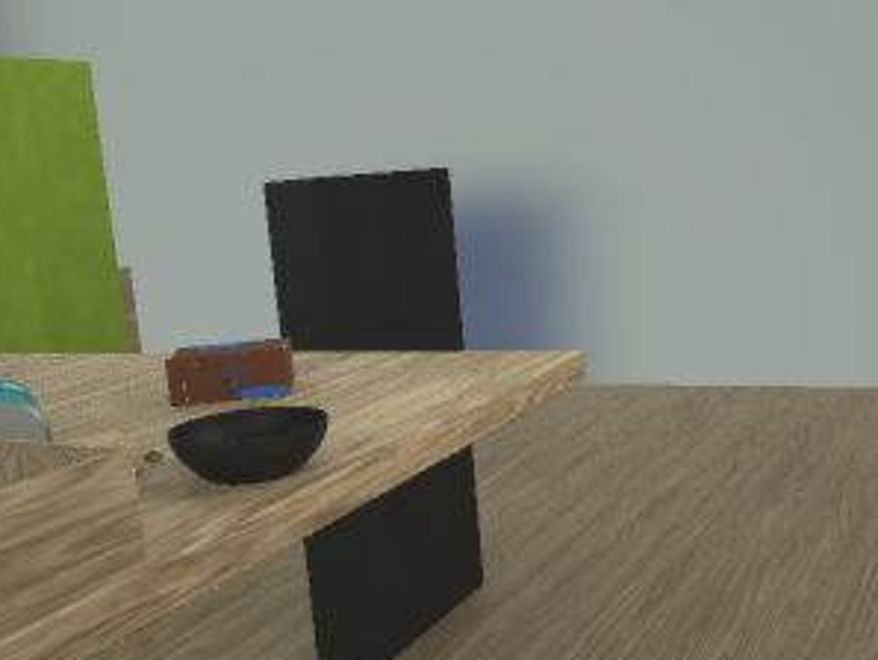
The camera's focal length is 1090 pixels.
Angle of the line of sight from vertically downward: 82 degrees
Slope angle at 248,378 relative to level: 90 degrees
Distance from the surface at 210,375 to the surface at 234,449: 32.6 cm
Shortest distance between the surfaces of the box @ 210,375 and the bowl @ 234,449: 21.4 cm
